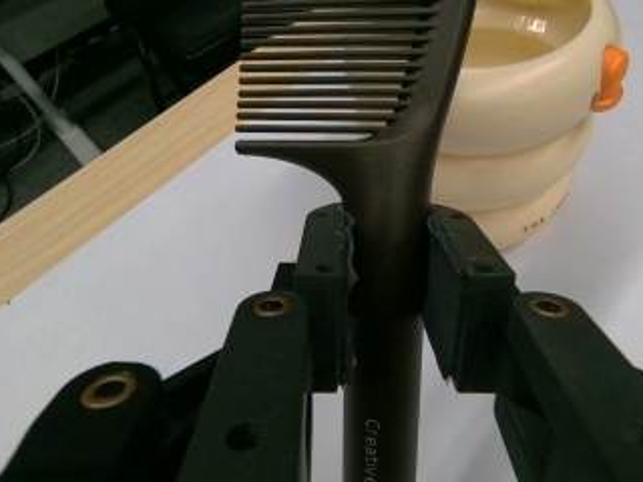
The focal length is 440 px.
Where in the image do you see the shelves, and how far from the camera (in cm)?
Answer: I can't tell, because I don't see any shelves.
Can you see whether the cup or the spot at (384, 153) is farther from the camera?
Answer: Between the cup and the spot at (384, 153), the one lying at greater depth is the cup.
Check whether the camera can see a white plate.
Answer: no
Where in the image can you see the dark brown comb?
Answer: (386, 159)
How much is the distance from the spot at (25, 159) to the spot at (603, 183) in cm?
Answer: From the spot at (25, 159) to the spot at (603, 183) it is 167.0 cm.
